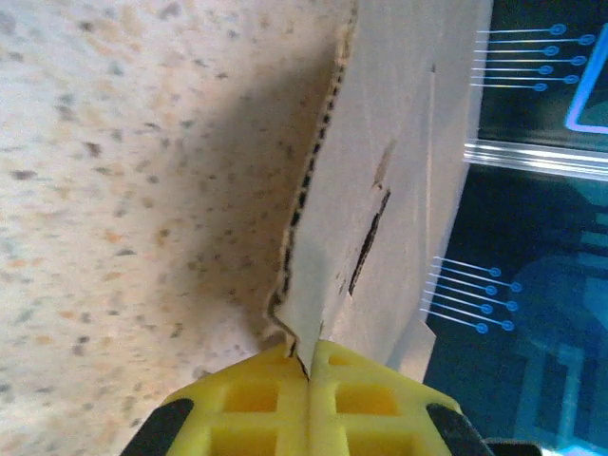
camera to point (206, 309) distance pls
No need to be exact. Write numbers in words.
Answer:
four inches
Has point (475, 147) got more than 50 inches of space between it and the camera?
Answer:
no
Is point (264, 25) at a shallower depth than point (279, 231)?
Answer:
yes
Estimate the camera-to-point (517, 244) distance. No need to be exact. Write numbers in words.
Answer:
twenty-eight inches
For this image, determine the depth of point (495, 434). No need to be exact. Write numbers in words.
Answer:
twenty-three inches
